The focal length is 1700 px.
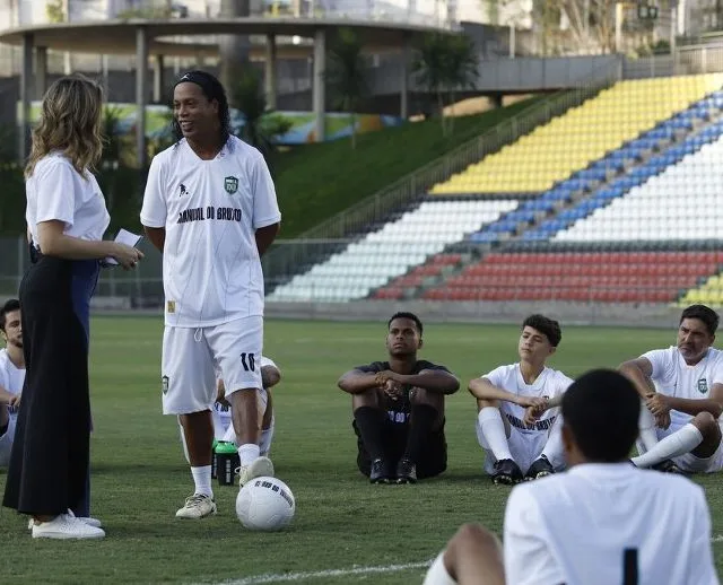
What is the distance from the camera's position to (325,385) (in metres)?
20.7

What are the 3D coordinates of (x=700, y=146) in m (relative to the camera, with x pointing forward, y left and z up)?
(46.66, -9.30, 4.01)

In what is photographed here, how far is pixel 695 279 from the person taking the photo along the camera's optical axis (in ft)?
129

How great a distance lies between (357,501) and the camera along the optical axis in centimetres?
957

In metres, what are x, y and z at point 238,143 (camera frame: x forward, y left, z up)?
(8.86, 0.64, 0.77)

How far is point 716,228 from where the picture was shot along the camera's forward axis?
1665 inches

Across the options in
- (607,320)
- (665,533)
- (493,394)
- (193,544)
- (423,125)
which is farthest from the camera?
(423,125)

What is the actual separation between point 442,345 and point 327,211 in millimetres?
25405

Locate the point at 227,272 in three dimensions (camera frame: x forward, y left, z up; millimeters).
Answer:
(8703, 684, 101)

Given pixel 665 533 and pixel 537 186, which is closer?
pixel 665 533

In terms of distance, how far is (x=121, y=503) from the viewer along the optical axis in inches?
377

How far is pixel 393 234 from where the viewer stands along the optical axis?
48562 millimetres

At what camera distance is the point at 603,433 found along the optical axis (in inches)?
169

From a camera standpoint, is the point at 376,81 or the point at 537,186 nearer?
the point at 537,186

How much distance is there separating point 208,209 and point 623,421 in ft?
15.2

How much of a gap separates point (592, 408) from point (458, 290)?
3859 centimetres

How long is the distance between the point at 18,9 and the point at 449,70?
16867 mm

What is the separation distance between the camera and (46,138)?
8.18 m

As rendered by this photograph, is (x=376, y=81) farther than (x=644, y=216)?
Yes

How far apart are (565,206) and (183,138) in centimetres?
3881

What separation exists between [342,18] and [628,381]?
56.3m

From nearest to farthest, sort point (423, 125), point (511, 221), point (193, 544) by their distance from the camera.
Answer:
point (193, 544) → point (511, 221) → point (423, 125)

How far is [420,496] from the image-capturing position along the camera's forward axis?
32.3 feet
